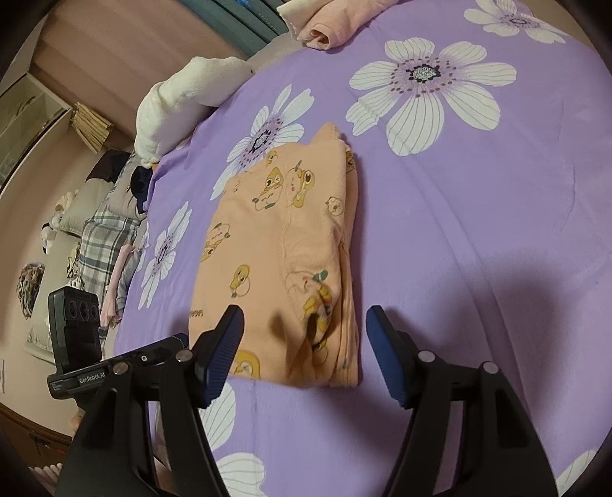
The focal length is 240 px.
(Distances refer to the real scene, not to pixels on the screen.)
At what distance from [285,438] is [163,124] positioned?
27.26 inches

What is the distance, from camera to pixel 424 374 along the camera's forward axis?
0.213 ft

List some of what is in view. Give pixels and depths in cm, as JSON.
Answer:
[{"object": "white fluffy blanket", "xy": [184, 99], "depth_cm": 43.9}]

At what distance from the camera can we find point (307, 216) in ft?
0.539

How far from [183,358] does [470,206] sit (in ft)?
0.561

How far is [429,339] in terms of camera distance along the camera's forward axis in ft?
0.347

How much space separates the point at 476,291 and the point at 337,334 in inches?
3.22

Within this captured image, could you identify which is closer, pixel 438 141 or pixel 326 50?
pixel 438 141

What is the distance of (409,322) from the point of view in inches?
4.59

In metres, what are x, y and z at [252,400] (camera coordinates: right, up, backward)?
(-0.042, -0.118, -0.153)

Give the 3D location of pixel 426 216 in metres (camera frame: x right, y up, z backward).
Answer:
(0.078, 0.021, -0.138)

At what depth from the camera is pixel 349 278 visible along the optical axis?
14.0 cm

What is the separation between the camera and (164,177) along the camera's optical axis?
0.621m

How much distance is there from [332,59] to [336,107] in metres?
0.165

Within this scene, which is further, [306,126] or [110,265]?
[110,265]

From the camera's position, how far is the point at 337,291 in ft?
0.430

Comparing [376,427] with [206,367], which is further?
[376,427]

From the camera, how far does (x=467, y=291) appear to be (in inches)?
4.06
